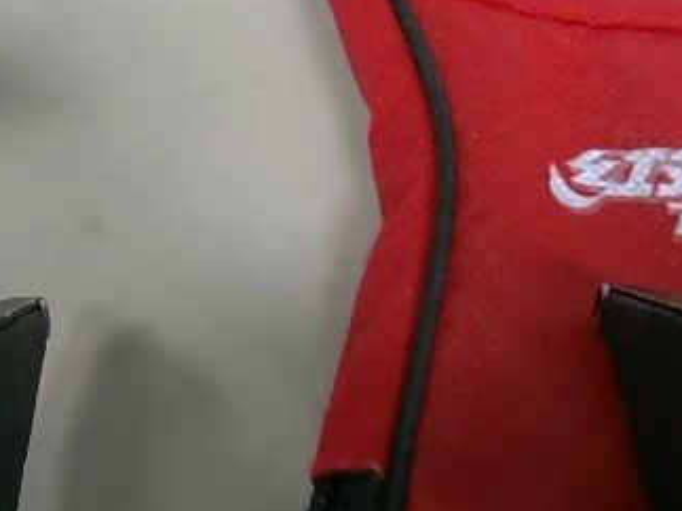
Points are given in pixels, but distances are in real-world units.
### how far away is the spot at pixel (x=330, y=193) from the spot at pixel (x=288, y=93)
Roughly is fine.
Approximately 21 mm.

### Could you check if the spot at pixel (x=203, y=476) is closer to the camera than 200 mm? Reply YES or NO.
YES.

### More than 300 mm between the camera and the spot at pixel (x=514, y=119)? Reply YES or NO.
NO.

### How far off is the spot at pixel (x=288, y=93) from whoever took this picture? Roughly is fine.
Approximately 140 mm.

### Measure the spot at pixel (x=543, y=241) to the spot at pixel (x=264, y=429), straight line. Roughly is fine.
Approximately 44 mm.

### Which of the spot at pixel (x=264, y=429) and the spot at pixel (x=330, y=193) is the camera farther from?
The spot at pixel (x=330, y=193).

### Estimate the distance from the camera to the spot at pixel (x=288, y=442). Roughly is fine.
Approximately 107 mm.

